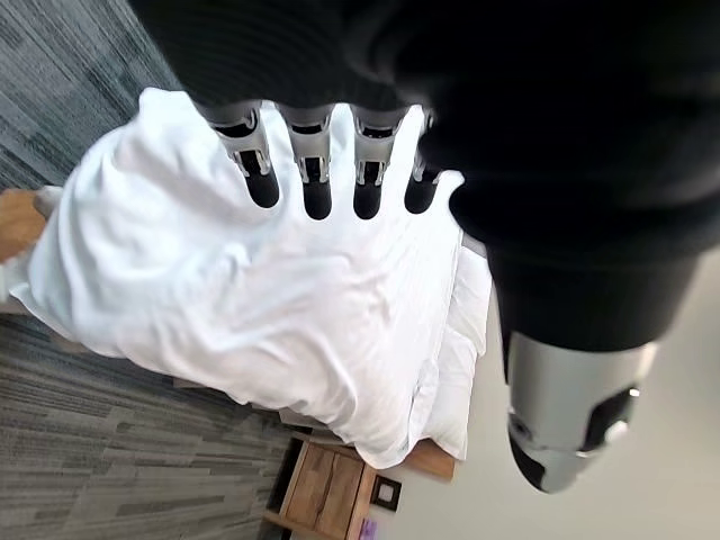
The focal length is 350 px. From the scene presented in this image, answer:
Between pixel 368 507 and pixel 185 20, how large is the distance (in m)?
1.840

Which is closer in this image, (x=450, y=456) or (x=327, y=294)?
(x=327, y=294)

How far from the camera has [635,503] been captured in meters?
1.410

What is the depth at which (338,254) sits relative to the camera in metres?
0.384

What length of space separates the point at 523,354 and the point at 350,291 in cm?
31.1

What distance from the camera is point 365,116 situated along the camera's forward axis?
0.124m

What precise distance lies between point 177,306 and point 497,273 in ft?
1.029

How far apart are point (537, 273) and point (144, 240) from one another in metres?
0.354

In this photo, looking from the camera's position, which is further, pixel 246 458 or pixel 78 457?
pixel 246 458

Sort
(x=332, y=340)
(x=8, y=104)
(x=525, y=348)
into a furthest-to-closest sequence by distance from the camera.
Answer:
1. (x=8, y=104)
2. (x=332, y=340)
3. (x=525, y=348)

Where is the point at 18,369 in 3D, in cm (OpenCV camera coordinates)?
(-60.7, 13.7, 61.2)

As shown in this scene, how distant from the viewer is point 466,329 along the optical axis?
165.7 cm

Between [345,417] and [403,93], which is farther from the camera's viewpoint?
[345,417]

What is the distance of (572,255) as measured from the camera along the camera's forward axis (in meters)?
0.067

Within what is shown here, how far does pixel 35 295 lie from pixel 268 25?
1.305 feet

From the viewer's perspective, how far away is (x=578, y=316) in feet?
0.252

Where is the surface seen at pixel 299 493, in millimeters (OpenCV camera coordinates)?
(-275, 831, 1450)

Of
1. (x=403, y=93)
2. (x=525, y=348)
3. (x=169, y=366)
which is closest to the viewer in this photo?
(x=403, y=93)

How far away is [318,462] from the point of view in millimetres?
1488

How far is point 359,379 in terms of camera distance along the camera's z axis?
0.497m

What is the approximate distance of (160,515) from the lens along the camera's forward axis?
3.119 ft

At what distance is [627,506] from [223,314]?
1.810 metres

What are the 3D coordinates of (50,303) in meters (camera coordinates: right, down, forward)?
(-0.291, 0.011, 0.324)
